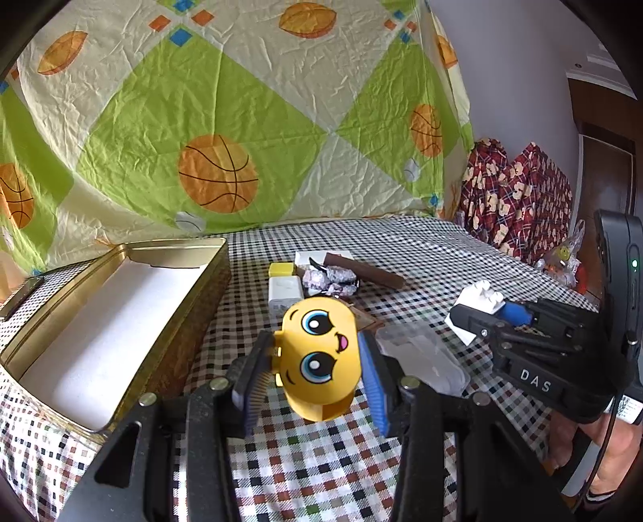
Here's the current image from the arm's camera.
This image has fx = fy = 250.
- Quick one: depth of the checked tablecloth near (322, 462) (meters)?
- The checked tablecloth near (322, 462) sits about 0.116 m away.
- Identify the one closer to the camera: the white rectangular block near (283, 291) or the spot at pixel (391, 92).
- Looks like the white rectangular block near (283, 291).
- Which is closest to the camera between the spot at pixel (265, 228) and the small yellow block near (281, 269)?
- The small yellow block near (281, 269) is closest.
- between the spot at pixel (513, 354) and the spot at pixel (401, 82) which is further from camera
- Looks like the spot at pixel (401, 82).
